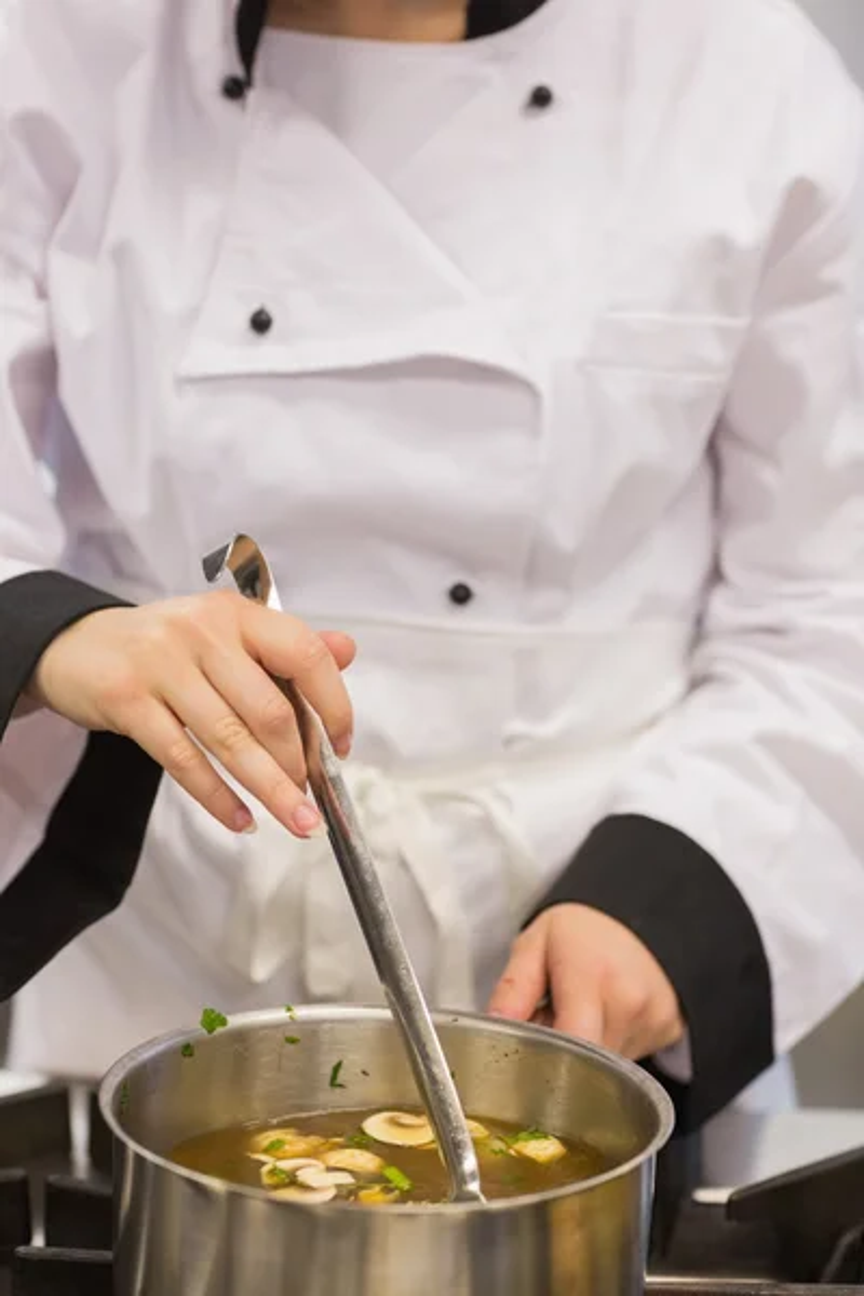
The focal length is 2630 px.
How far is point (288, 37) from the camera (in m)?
1.423
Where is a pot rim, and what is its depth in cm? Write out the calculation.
Pixel: (385, 1014)
Endpoints: (100, 1091), (670, 1113)
Size in the image = √((670 - 100)² + (1113 - 1091)²) = 570 px
Real size ≈ 21.6 cm
Distance from the camera = focal length · real size / size in the image = 2630 · 21.6 / 570 = 99.7 cm
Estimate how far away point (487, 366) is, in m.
1.382
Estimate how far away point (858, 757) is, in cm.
141.4
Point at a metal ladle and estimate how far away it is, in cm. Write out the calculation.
Pixel: (366, 893)
Endpoints: (236, 536), (476, 1197)
Size in the image = √((476 - 236)² + (1197 - 536)²) = 703 px
Real size ≈ 26.9 cm
Distance from the camera = focal length · real size / size in the image = 2630 · 26.9 / 703 = 100.6 cm
